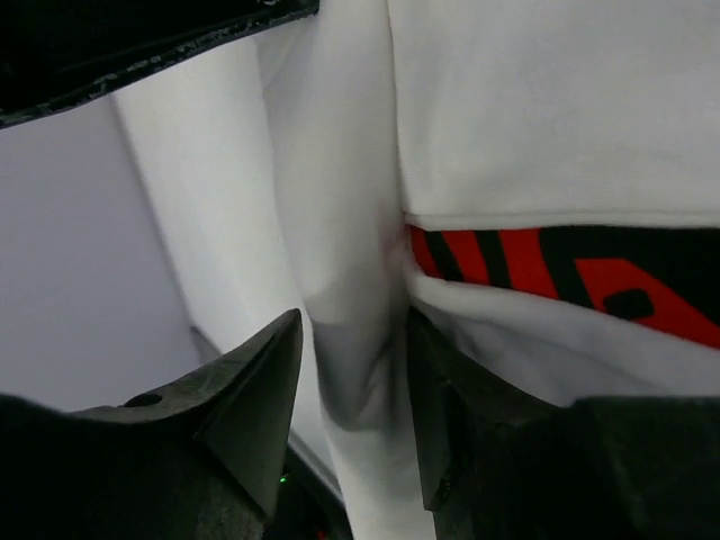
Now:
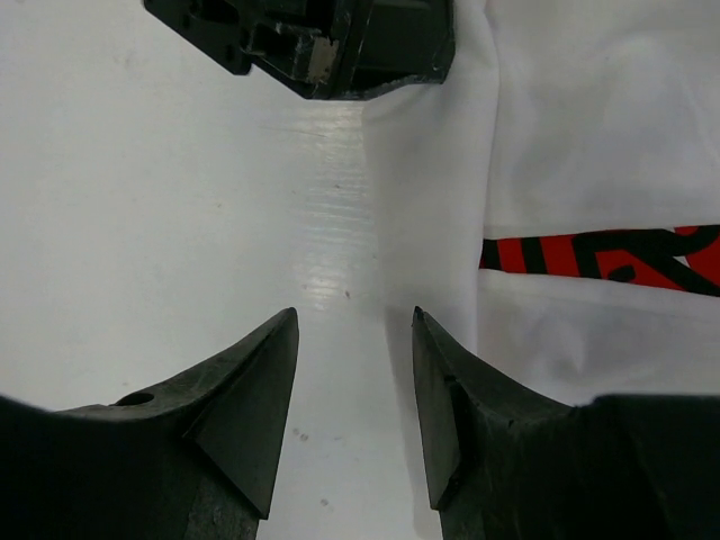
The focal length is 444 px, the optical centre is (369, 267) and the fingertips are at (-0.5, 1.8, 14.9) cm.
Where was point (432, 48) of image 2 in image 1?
out of view
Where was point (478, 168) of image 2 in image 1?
[378, 128]
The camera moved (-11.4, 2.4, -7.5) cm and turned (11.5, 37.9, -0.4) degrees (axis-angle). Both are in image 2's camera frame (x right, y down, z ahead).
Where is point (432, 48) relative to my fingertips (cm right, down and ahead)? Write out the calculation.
Match in image 1: out of view, so can't triangulate
Depth: about 14.7 cm
Right of the camera = (x - centre x) * depth / focal length = (432 - 369) * 14.7 / 444 = 2.1 cm
Down from the camera = (y - centre y) * depth / focal length = (48 - 267) * 14.7 / 444 = -7.3 cm
Offset = (right, down, depth) - fingertips = (2.1, -7.3, 14.7) - (-0.5, 1.8, 14.9) = (2.6, -9.1, -0.2) cm
Between the fingers? no
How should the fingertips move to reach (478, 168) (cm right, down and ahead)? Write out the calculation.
Match in image 1: (378, 128)
Lens distortion: small
With the camera's turn undone = (378, 128) rotated by (-11.5, -37.9, 0.4) degrees = (46, 202)
Parallax in x = 46 - 478 = -432 px
Pixels from centre = 46 - 369 = -323 px
Depth = (focal length * move right - pixels from centre * move ahead) / parallax = (444 * (-11.4) - (-323) * (-7.5)) / (-432) = (-5061.6 - 2422.5) / (-432) = -7484.1 / (-432) = 17.3 cm
Right of the camera = (x - centre x) * depth / focal length = (478 - 369) * 17.3 / 444 = 4.2 cm
Down from the camera = (y - centre y) * depth / focal length = (168 - 267) * 17.3 / 444 = -3.9 cm
Offset = (right, down, depth) - fingertips = (4.2, -3.9, 17.3) - (-0.5, 1.8, 14.9) = (4.7, -5.7, 2.4) cm
Between the fingers? no
